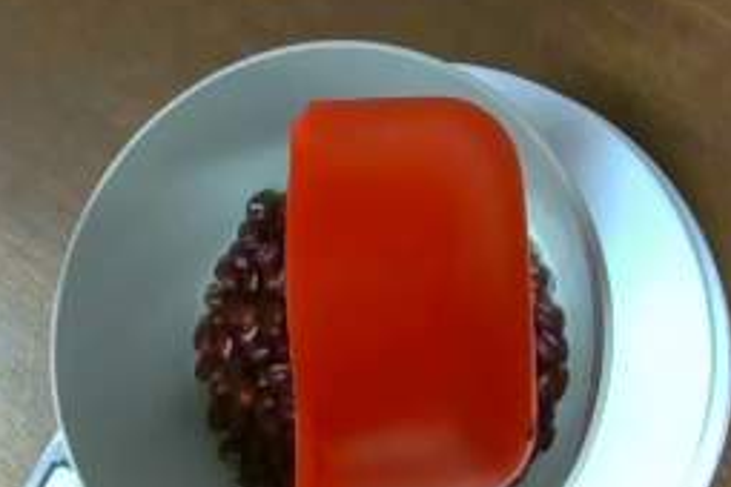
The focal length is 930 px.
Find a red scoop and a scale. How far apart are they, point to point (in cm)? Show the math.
Red scoop: pixel (402, 293), depth ≈ 9.7 cm
Scale: pixel (660, 350), depth ≈ 20.4 cm
Difference in the image plane ≈ 6.7 cm
Depth difference = 20.4 - 9.7 = 10.7 cm
Straight-line distance = sqrt(difference in the image plane^2 + depth difference^2) = sqrt(6.7^2 + 10.7^2) = 12.6 cm
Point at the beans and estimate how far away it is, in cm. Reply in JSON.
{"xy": [242, 396], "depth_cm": 23.1}
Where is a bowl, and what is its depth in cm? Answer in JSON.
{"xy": [133, 267], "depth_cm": 22.2}
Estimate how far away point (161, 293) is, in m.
0.232
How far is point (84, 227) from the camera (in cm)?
20.7
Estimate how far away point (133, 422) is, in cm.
21.9
